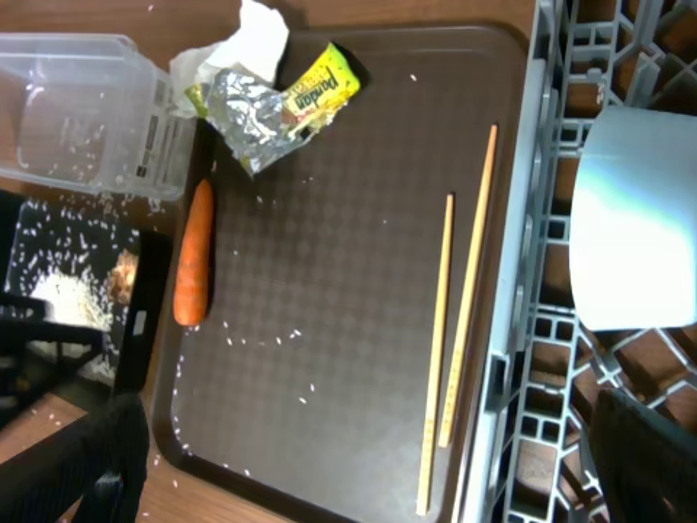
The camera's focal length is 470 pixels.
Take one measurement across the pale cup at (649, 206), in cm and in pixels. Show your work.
True size ≈ 10.2 cm
Endpoints: (637, 329), (659, 112)
Size in pixels = √((659 - 637)² + (329 - 112)²) = 218 px
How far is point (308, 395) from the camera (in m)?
0.396
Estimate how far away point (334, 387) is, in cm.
38.7
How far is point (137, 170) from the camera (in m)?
0.406
